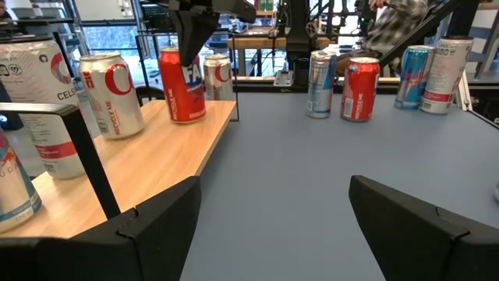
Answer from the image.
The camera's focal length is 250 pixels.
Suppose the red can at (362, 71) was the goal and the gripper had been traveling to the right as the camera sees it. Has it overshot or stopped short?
stopped short
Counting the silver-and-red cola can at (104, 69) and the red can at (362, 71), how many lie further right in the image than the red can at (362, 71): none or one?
none
